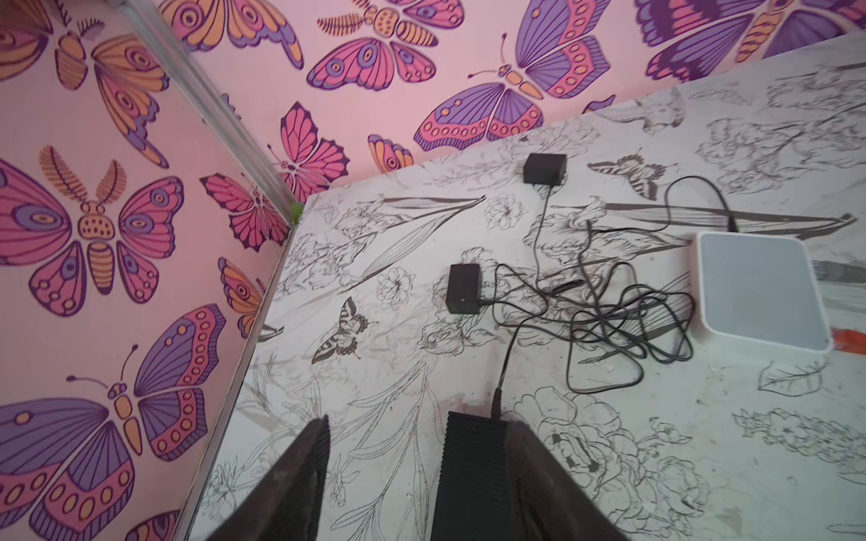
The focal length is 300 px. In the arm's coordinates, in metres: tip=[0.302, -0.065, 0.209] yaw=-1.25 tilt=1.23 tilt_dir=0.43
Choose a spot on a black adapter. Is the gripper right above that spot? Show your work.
Black adapter: pixel (472, 468)
Where the gripper would land: (487, 510)
Error right in the picture ≈ -0.007 m
Error up in the picture ≈ 0.024 m
Picture right, in the arm's axes = (cos(yaw), sin(yaw)) = (cos(-1.25), sin(-1.25)) = (0.315, -0.949)
Picture up, in the arm's axes = (-sin(yaw), cos(yaw)) = (0.949, 0.315)
Move = error right · picture right + error up · picture up = -0.007 · (0.315, -0.949) + 0.024 · (0.949, 0.315) = (0.021, 0.014) m
New position = tip + move = (0.302, -0.065) + (0.021, 0.014) = (0.323, -0.051) m
Length of the move = √(0.021² + 0.014²) = 0.025 m
Lined up (within 0.02 m)? 0.025 ≥ 0.02, so no
